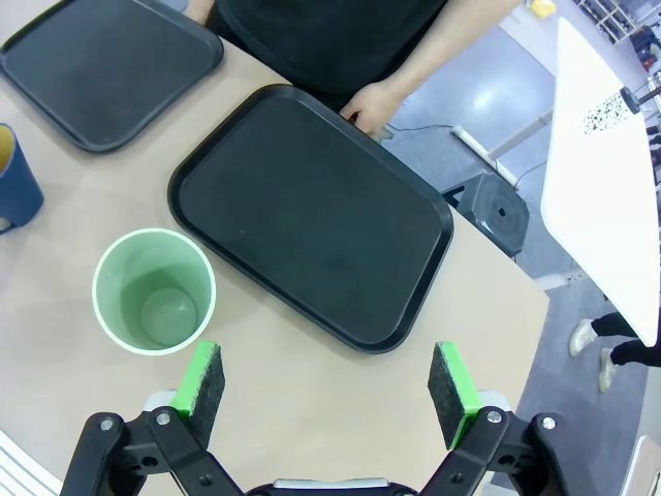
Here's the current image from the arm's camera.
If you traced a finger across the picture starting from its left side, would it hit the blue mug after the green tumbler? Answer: No.
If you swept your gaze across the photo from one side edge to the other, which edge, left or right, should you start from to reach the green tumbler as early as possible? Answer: Left.
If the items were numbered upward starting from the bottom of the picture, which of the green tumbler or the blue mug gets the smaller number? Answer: The green tumbler.
